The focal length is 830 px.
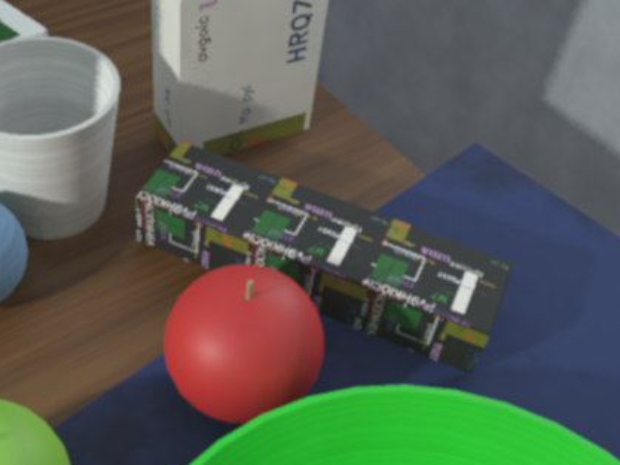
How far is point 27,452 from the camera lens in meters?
0.289

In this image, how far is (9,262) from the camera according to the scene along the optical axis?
0.378 m

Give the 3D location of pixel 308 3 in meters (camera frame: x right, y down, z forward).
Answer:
(-0.001, -0.123, 0.453)

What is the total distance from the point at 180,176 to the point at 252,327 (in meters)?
0.125

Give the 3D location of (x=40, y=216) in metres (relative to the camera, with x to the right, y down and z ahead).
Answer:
(-0.138, -0.008, 0.421)

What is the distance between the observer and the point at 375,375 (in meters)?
0.403

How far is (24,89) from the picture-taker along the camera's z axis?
0.438m

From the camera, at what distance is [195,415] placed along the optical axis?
376 millimetres

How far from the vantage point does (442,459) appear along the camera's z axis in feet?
1.166

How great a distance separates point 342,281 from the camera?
15.76 inches

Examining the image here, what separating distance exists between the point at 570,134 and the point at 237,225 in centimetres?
50.1

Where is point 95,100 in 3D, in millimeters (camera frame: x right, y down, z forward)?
(-113, -70, 436)

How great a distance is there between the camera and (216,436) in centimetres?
37.0

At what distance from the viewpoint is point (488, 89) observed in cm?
87.7
